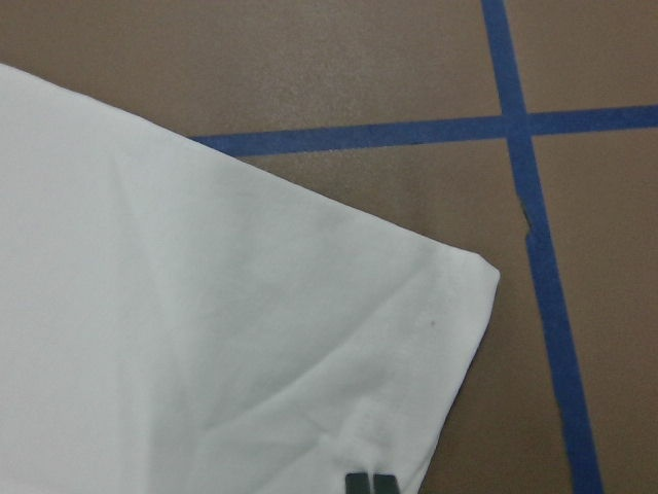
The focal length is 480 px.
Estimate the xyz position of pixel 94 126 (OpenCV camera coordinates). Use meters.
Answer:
(-0.094, -0.048, 0.190)

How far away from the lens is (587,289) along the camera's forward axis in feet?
0.558

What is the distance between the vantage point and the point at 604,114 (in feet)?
0.622

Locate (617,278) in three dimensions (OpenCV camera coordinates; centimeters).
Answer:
(10.3, 1.2, 17.1)

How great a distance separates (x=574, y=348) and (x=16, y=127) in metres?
0.228

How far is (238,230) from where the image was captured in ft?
0.582

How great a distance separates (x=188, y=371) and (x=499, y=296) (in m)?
0.112

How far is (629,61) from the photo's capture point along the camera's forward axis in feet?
0.644

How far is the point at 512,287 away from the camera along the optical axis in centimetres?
17.1

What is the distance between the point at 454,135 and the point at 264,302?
9.8 centimetres

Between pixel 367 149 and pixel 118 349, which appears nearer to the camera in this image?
pixel 118 349

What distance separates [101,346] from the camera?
166 millimetres

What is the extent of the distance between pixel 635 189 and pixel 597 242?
2.7 centimetres

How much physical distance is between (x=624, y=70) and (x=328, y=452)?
0.190 m

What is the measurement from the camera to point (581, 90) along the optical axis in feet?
0.633

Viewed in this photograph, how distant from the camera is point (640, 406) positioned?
15.9 cm

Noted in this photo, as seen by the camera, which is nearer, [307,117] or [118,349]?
[118,349]

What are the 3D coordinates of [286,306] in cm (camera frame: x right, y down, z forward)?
(-1.6, 2.2, 16.9)

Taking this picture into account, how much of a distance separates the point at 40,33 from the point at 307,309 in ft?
0.549

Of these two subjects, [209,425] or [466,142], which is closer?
[209,425]

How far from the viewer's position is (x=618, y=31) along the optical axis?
7.90 inches
